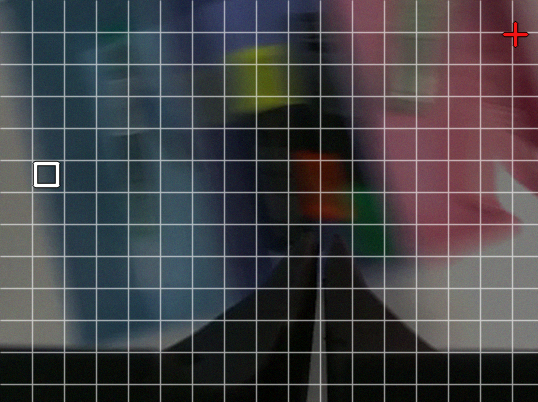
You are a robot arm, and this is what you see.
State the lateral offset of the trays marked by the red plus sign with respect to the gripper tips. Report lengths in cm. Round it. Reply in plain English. It's 9 centimetres right.
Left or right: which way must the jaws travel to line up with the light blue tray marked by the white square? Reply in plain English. left
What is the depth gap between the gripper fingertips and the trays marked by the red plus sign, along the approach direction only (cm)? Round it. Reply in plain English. 15 centimetres from the fingertips.
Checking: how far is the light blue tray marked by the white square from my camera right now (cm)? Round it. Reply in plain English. 27 centimetres or so.
